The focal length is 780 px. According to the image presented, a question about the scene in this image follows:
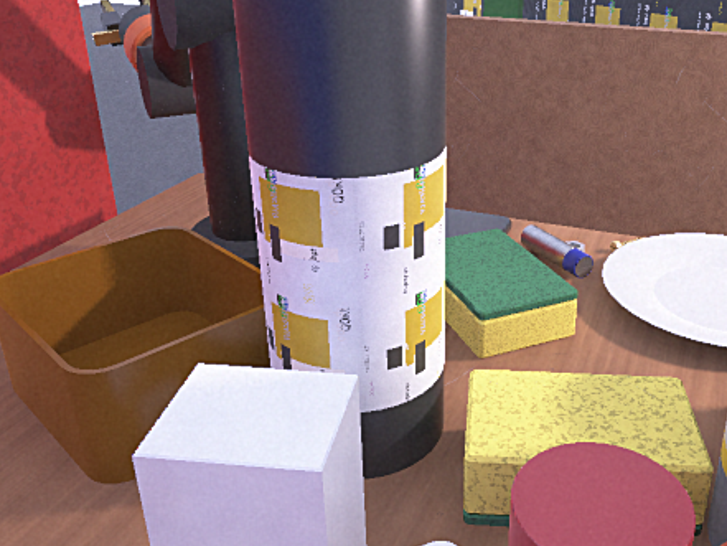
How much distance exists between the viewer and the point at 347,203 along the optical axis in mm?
319

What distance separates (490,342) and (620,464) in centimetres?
20.2

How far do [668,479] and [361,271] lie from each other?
5.77 inches

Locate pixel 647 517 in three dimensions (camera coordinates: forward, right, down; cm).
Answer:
(24.3, 9.0, 7.8)

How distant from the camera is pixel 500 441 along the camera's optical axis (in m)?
0.344

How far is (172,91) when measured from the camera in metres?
0.724

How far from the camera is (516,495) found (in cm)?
25.6

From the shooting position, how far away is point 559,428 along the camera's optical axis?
0.349m

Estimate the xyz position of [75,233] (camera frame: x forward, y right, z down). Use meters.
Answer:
(0.828, -0.290, -0.041)

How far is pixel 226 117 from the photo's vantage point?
51.3 cm

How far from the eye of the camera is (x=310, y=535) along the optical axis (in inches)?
10.56

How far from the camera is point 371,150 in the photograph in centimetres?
31.0

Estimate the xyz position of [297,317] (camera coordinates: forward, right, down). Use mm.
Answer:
(352, -28, 19)

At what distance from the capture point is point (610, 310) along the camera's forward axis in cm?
51.4
